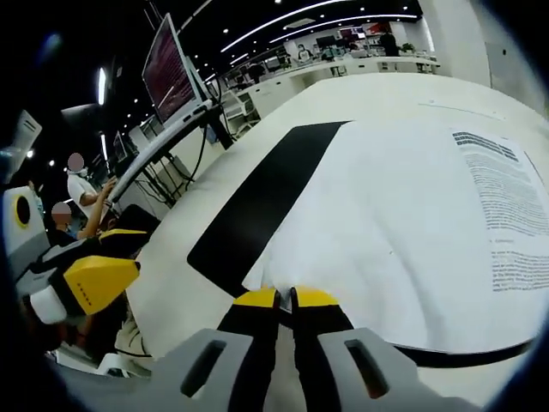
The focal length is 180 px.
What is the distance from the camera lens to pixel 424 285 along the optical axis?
0.260 ft

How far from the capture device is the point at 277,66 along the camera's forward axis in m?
4.21

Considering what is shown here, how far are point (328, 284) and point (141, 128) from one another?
6213mm

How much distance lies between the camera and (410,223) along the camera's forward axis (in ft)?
0.37

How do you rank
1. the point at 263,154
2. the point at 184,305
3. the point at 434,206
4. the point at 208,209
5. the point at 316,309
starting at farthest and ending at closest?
the point at 263,154 > the point at 208,209 > the point at 184,305 > the point at 434,206 > the point at 316,309

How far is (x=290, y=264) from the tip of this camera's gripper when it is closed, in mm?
22

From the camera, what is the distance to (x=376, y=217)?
5.21 inches

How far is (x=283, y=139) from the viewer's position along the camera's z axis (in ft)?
1.06

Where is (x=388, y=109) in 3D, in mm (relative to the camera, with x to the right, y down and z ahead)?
(211, -200, 273)

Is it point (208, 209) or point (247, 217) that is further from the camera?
point (208, 209)

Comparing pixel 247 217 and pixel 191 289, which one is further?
pixel 247 217

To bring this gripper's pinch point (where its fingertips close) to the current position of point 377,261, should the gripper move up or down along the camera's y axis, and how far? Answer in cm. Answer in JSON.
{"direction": "up", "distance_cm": 2.7}

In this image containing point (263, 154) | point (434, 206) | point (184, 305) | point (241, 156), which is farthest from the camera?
point (241, 156)

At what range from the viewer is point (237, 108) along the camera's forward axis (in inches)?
104.84

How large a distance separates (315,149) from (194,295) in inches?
9.59

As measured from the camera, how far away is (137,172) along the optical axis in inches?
9.10

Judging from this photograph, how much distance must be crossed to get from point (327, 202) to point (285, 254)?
0.06 metres

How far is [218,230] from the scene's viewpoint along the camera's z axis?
210 mm

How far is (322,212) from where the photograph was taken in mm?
161

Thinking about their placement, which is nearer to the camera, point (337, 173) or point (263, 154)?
point (337, 173)

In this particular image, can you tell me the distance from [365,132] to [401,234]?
0.18m

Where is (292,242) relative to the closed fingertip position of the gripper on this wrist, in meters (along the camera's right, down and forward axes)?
(0.005, -0.034, 0.027)

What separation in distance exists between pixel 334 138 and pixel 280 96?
2.38 m

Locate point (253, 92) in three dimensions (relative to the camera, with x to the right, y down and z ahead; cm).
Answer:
(-42.4, -176.2, 227.2)

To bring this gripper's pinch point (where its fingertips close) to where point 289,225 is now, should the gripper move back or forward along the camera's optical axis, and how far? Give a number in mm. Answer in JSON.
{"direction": "forward", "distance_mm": 43}

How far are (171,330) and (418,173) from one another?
0.29 meters

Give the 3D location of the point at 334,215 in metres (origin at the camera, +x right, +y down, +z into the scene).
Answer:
(0.046, 0.004, 0.154)
